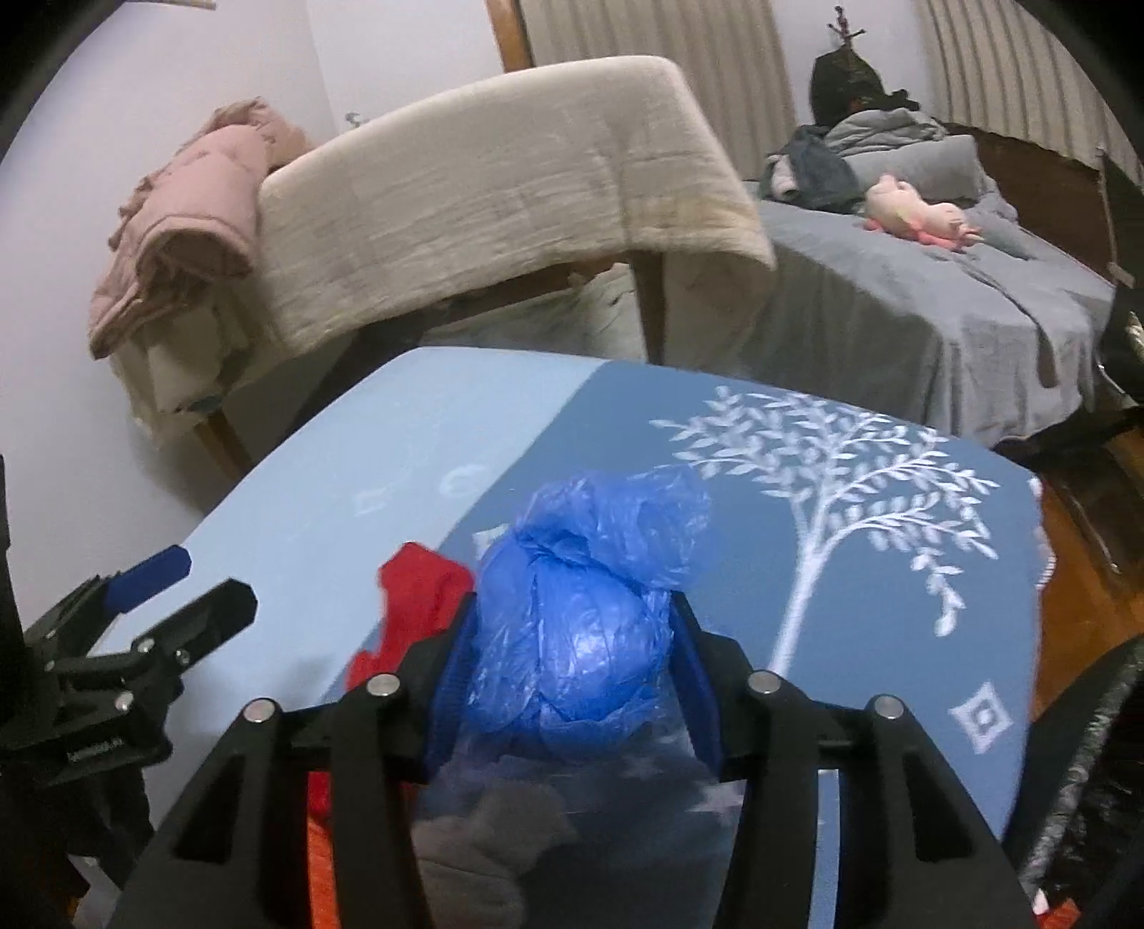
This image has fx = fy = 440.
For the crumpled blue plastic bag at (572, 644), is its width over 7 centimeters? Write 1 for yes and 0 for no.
0
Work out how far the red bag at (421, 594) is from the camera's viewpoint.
approx. 16.7 centimeters
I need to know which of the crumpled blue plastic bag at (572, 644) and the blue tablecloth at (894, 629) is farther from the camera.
the blue tablecloth
